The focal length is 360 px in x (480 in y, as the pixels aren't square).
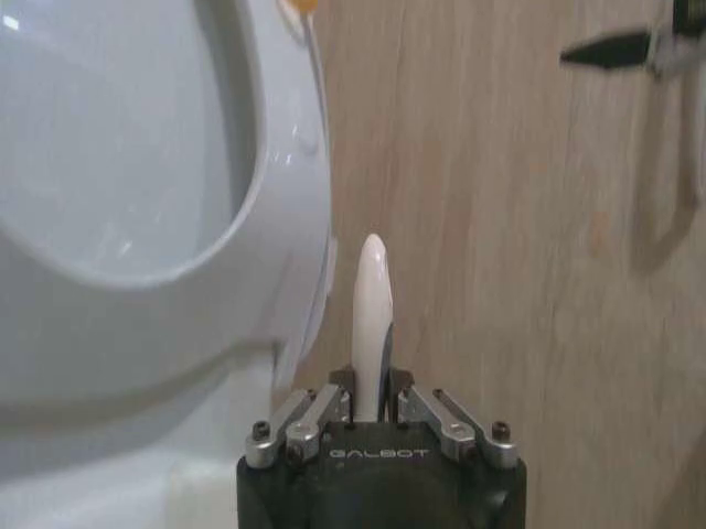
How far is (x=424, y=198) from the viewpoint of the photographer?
66.7cm

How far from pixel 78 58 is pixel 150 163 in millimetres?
74

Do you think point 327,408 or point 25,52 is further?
point 25,52

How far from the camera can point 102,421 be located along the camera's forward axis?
0.262m

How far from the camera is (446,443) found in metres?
0.127

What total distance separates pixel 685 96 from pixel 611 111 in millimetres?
77

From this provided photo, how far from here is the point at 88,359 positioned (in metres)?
0.225

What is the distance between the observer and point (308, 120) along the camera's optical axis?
360 mm

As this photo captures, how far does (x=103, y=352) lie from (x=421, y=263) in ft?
1.698

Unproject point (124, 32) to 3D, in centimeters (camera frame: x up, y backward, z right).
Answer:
(15.3, -31.0, -20.2)

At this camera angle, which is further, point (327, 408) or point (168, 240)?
point (168, 240)

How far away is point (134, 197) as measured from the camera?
0.303 meters

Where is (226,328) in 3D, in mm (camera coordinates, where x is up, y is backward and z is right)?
(-38, -297, -108)

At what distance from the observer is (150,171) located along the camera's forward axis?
315 mm

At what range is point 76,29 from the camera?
0.285m

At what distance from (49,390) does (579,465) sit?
58.9cm

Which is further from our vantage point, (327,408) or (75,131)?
(75,131)
